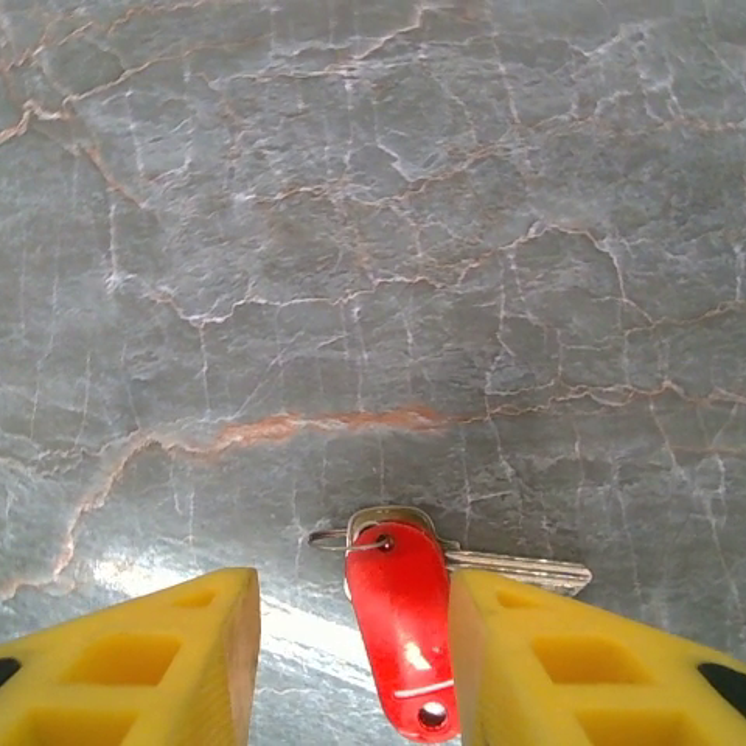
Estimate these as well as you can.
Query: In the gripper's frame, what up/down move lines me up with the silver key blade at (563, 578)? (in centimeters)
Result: 2.5 down
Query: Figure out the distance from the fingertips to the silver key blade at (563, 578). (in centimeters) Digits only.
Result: 5.8
